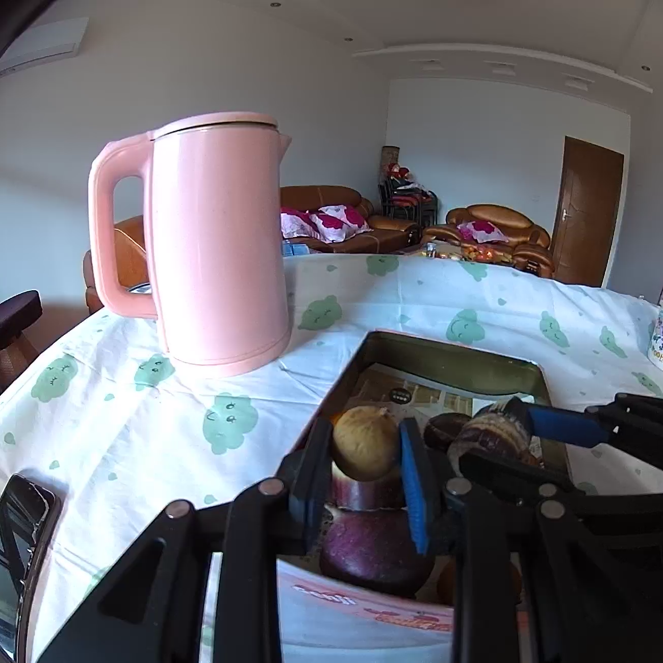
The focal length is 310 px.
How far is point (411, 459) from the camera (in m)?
0.092
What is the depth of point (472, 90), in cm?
301.0
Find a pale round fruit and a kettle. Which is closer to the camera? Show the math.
Pale round fruit: at (367, 438), depth ≈ 10.3 cm
Kettle: at (208, 171), depth ≈ 18.8 cm
Depths: 10.3 < 18.8
Answer: pale round fruit
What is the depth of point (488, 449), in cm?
12.9
